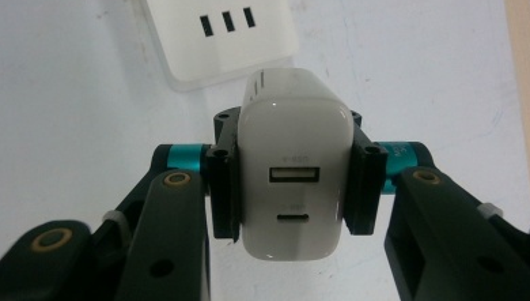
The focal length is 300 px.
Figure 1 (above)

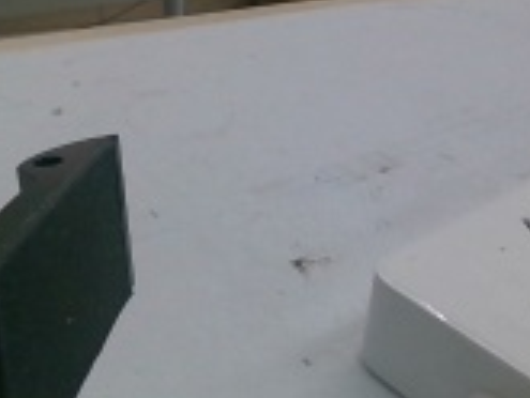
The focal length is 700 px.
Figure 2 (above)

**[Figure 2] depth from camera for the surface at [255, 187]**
10.6 inches.

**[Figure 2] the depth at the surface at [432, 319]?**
6.3 inches.

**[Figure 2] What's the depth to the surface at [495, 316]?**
6.3 inches.

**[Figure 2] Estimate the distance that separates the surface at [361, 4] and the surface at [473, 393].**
15.8 inches.

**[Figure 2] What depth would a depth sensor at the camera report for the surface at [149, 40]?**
16.5 inches.

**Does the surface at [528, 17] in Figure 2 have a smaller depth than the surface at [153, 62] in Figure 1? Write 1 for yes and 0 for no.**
0

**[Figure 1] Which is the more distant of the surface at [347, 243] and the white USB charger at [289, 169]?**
The surface at [347, 243].

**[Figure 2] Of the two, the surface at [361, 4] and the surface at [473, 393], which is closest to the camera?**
The surface at [473, 393].

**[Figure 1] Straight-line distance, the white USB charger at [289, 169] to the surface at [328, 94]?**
1.0 inches.

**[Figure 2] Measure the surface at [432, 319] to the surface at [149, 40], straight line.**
12.0 inches.

